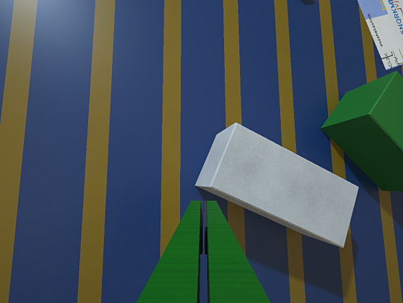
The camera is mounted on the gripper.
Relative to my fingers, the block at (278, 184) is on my right.
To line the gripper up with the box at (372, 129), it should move 118 millimeters right and 25 millimeters up.
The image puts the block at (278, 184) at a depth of 128 millimeters.
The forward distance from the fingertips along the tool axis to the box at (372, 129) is 65 millimeters.
